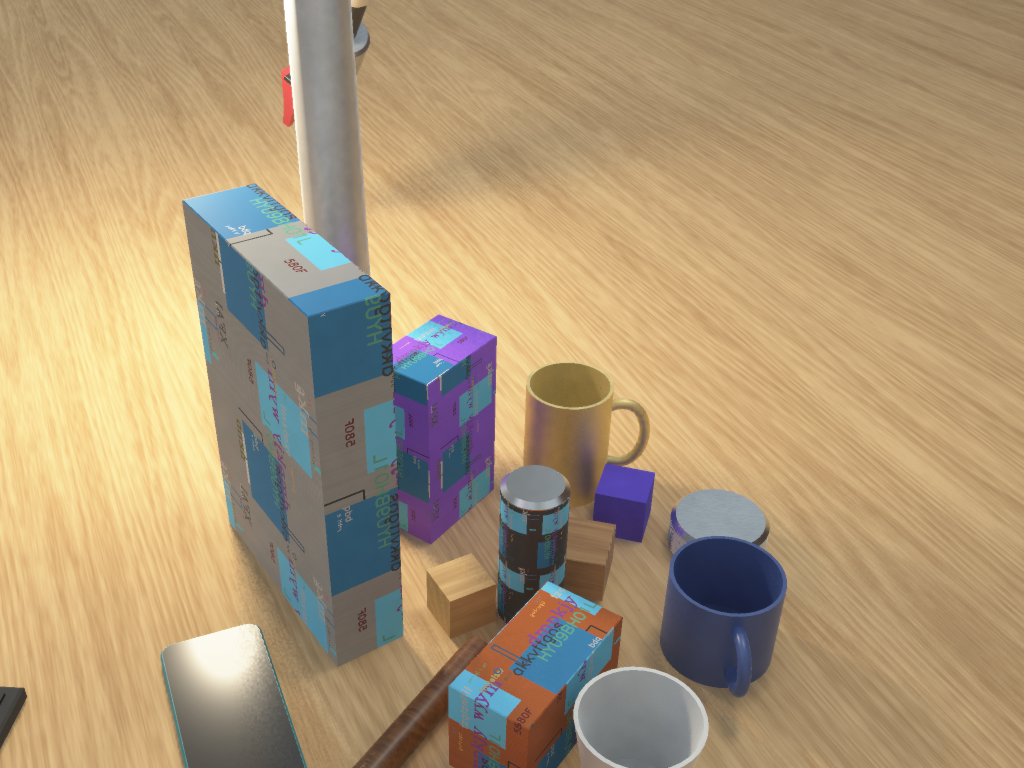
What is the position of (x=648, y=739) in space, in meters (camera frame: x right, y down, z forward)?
(0.095, 0.248, 0.788)

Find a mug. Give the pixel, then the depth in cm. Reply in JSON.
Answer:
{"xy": [721, 635], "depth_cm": 83.0}

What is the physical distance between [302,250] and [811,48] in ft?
5.71

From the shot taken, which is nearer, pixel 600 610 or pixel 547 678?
pixel 547 678

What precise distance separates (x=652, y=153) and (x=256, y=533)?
104.1 cm

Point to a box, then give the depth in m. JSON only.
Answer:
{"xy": [302, 413], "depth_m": 0.757}

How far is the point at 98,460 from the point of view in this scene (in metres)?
1.07

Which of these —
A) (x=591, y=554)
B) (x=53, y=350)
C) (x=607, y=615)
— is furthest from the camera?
(x=53, y=350)

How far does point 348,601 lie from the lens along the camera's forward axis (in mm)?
839

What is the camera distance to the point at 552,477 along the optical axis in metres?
0.85

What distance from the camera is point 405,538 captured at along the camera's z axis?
99.3 centimetres

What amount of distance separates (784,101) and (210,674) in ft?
4.94

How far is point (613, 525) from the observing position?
95.4cm

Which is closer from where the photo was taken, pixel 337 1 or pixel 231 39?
pixel 337 1

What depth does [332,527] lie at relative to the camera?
2.602ft

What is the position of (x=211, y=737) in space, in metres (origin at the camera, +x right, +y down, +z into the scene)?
(-0.213, 0.251, 0.800)

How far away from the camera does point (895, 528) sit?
1.02m

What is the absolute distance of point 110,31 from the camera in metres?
2.21

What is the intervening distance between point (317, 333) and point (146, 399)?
1.721 ft
